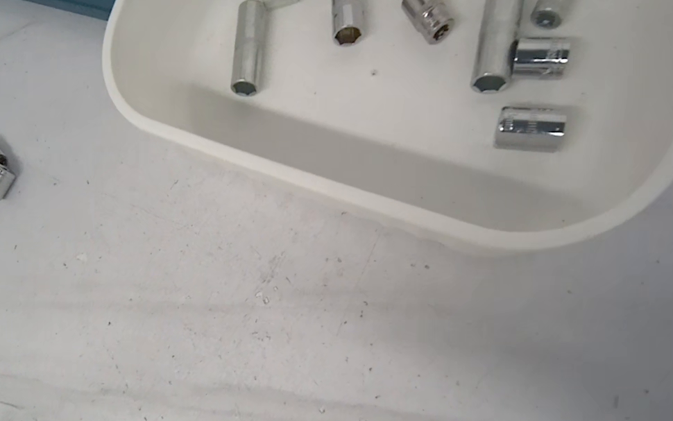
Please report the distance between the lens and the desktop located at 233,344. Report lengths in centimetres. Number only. 24.5
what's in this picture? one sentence A white tray with rounded corners holds several shiny metal sockets and sits on a pale, speckled surface.
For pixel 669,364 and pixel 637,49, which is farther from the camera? pixel 637,49
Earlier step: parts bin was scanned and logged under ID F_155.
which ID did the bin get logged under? F_155
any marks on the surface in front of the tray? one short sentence Yes, it's scattered with small dark specks and scuffs.
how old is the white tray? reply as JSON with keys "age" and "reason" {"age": null, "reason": "can't tell the tray's age from a photo"}
